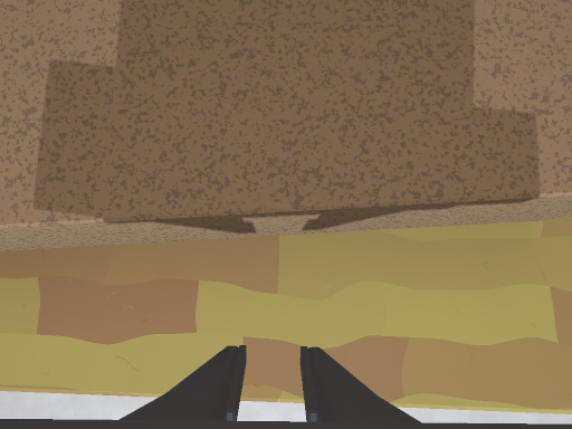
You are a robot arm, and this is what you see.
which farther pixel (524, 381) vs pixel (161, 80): pixel (524, 381)
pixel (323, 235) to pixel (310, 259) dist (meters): 0.01
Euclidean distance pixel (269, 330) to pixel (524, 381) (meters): 0.10
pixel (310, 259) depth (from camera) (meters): 0.15
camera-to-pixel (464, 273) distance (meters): 0.15
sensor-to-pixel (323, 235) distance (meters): 0.15
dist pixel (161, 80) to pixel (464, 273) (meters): 0.13
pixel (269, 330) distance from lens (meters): 0.14
